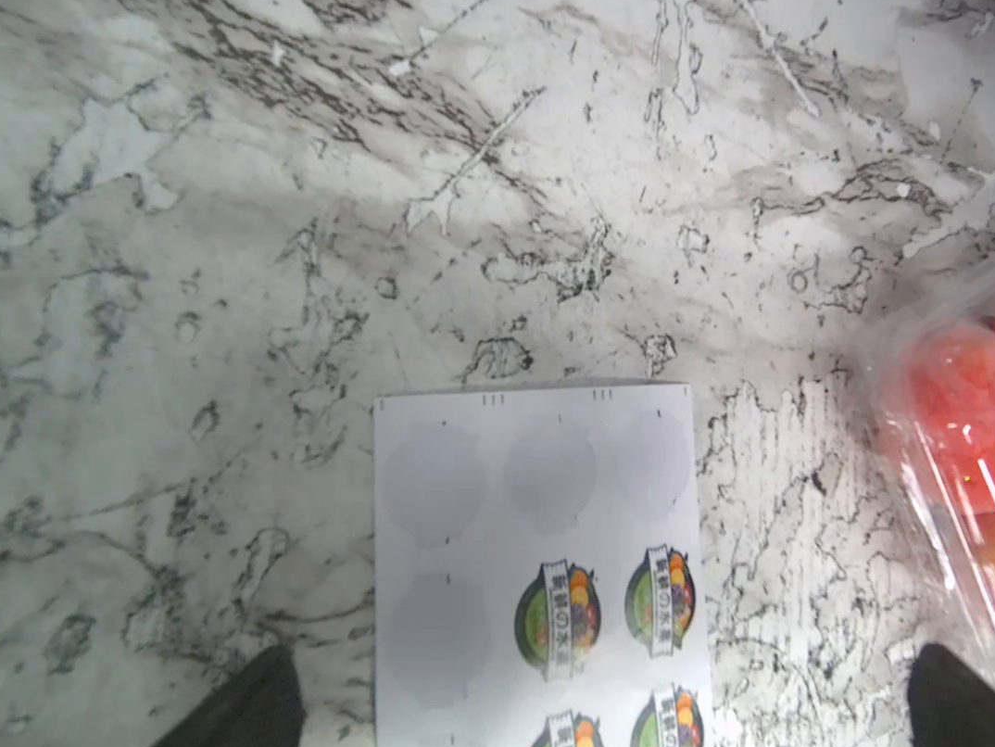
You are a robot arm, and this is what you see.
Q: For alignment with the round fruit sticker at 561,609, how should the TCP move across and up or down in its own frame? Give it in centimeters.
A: Left 0.6cm; down 2.4cm
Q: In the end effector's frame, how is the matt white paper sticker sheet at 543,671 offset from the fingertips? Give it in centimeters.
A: Left 1.0cm; down 3.3cm; forward 2.4cm
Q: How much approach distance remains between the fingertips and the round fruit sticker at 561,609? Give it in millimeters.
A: About 32mm
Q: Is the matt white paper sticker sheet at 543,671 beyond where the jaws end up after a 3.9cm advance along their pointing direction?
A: No
